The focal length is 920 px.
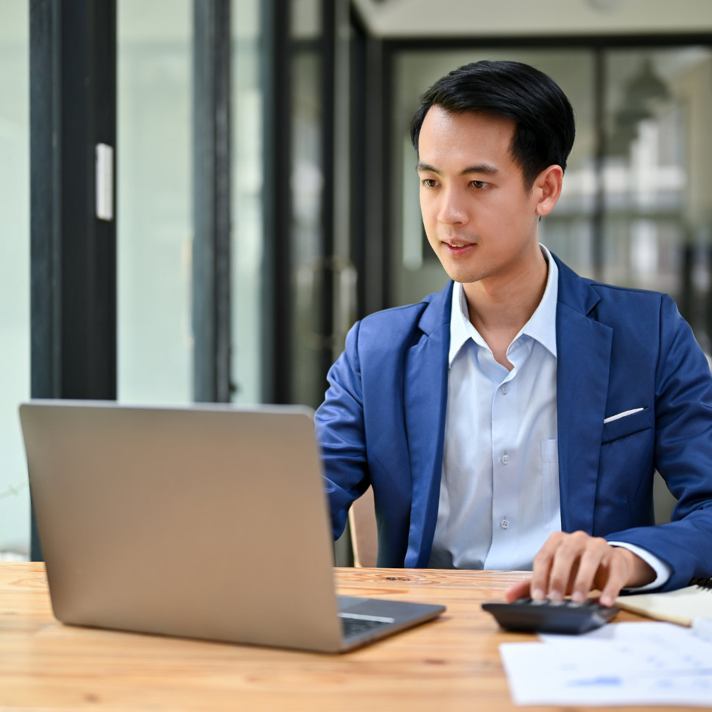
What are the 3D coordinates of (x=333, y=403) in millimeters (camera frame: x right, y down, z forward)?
(-37, 76, 1489)

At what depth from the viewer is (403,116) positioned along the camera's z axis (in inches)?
238

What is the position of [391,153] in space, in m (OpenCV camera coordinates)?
(0.23, -1.32, 6.03)

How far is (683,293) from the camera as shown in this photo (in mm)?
5836

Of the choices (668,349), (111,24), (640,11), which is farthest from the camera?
(640,11)

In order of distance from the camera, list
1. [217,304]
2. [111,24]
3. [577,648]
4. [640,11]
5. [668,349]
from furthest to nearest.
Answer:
[640,11]
[217,304]
[111,24]
[668,349]
[577,648]

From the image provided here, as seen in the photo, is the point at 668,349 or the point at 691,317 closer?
the point at 668,349

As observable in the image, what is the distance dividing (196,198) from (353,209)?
118 inches

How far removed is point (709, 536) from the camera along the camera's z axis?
1.11m

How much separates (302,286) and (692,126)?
315 centimetres

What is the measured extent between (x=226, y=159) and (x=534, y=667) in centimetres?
226

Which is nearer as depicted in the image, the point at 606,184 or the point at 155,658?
the point at 155,658

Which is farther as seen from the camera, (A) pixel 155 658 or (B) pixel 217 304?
(B) pixel 217 304

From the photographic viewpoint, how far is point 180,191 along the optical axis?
255cm

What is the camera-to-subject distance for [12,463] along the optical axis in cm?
163

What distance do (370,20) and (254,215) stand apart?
119 inches

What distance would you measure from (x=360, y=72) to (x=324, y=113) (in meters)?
1.68

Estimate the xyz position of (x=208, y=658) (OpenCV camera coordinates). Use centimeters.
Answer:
(-13, 27, 81)

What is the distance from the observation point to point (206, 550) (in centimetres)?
82

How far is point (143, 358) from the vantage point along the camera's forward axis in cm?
228

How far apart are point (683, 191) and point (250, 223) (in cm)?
365

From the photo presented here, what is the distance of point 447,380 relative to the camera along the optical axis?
144cm

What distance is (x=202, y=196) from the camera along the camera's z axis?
270 centimetres
